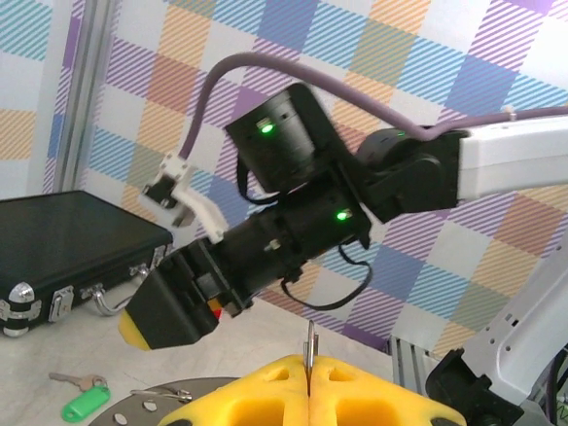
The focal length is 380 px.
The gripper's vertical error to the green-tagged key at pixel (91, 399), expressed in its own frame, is 0.237 m down.
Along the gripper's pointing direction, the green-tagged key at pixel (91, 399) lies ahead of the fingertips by 0.196 m.
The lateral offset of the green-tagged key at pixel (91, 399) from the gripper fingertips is 0.211 m to the left.
